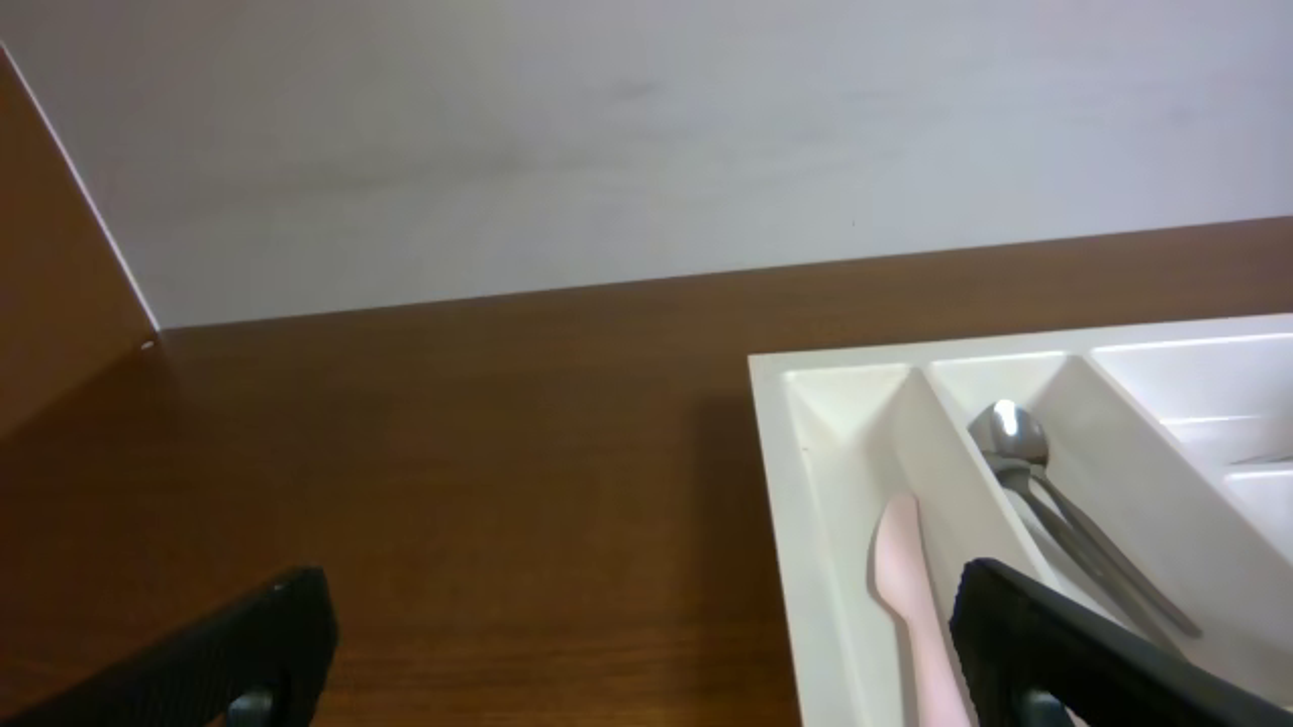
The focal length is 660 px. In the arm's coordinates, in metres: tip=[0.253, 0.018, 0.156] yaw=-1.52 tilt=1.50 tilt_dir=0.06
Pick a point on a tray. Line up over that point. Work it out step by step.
Tray: at (1201, 376)
Where the gripper would land: below the image
Error right in the image ≈ 0.284 m
Error up in the image ≈ 0.236 m
Image right, in the arm's axes = (cos(yaw), sin(yaw)) = (cos(-1.52), sin(-1.52)) = (0.051, -0.999)
Image up, in the arm's axes = (-sin(yaw), cos(yaw)) = (0.999, 0.051)
Move = error right × image right + error up × image up = 0.284 × (0.051, -0.999) + 0.236 × (0.999, 0.051) = (0.250, -0.272) m
New position = tip + move = (0.253, 0.018) + (0.250, -0.272) = (0.503, -0.254) m
Length of the move = √(0.250² + (-0.272)²) = 0.369 m
Lined up before the move (within 0.02 m)? 0.369 ≥ 0.02, so no
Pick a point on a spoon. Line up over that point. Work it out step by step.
Spoon: at (1007, 435)
Where the gripper would land: below the image
Error right in the image ≈ 0.176 m
Error up in the image ≈ 0.220 m
Image right, in the arm's axes = (cos(yaw), sin(yaw)) = (cos(-1.52), sin(-1.52)) = (0.051, -0.999)
Image up, in the arm's axes = (-sin(yaw), cos(yaw)) = (0.999, 0.051)
Move = error right × image right + error up × image up = 0.176 × (0.051, -0.999) + 0.220 × (0.999, 0.051) = (0.229, -0.165) m
New position = tip + move = (0.253, 0.018) + (0.229, -0.165) = (0.482, -0.147) m
Length of the move = √(0.229² + (-0.165)²) = 0.282 m
Lined up before the move (within 0.02 m)? 0.282 ≥ 0.02, so no
